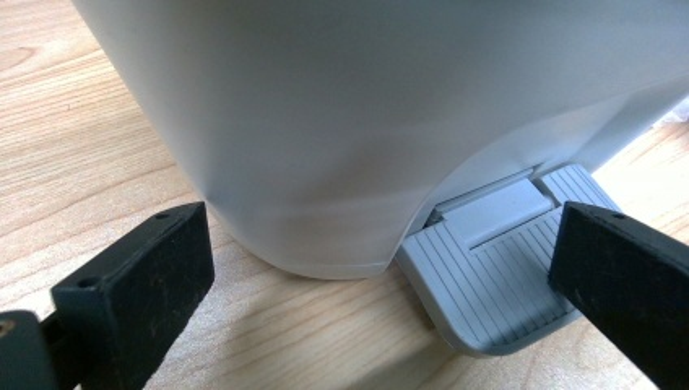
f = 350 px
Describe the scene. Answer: The lower part of a smooth grey bin stands on a light wood-grain surface, with a ribbed grey pedal sticking out at its base. Two dark gripper fingers reach in from the left and right edges of the photo.
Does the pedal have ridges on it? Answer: Yes, its top is lined with narrow parallel ridges.
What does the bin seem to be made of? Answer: It seems to be made of smooth plastic.
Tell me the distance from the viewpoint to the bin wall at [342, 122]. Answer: 2.0 in
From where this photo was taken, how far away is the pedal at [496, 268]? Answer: 3.5 in
